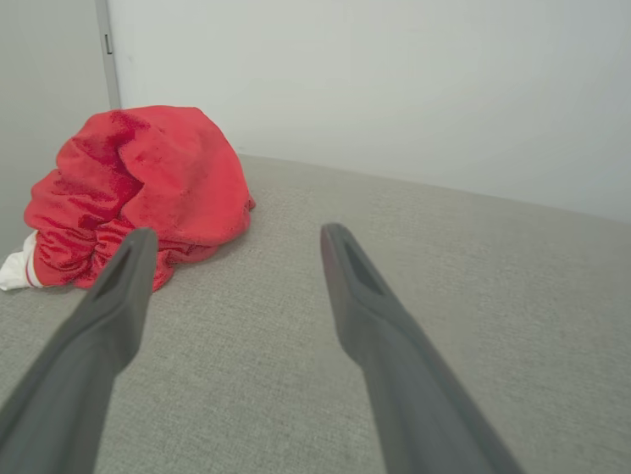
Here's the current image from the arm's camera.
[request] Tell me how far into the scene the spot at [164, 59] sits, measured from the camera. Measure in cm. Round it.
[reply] About 74 cm.
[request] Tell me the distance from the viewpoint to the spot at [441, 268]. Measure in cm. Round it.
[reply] The camera is 36 cm from the spot at [441, 268].
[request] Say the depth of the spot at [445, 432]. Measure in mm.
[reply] Depth: 61 mm.
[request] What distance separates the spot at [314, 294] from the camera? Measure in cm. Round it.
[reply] Roughly 31 cm.
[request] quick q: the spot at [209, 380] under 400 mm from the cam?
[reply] yes
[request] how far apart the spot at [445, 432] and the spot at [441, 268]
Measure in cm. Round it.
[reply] That's roughly 31 cm.
